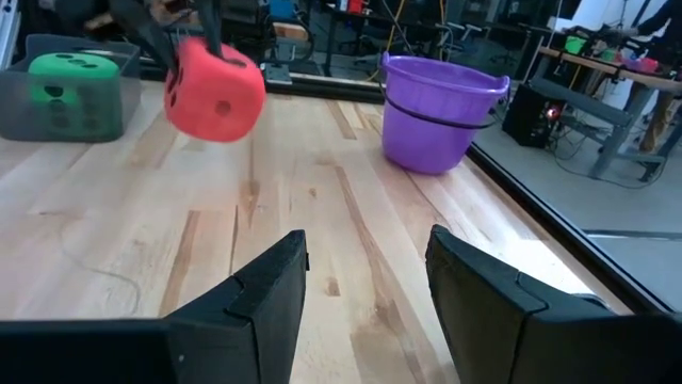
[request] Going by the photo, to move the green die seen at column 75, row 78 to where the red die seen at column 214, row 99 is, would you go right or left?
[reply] right
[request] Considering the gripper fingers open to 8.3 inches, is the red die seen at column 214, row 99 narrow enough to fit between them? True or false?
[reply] true
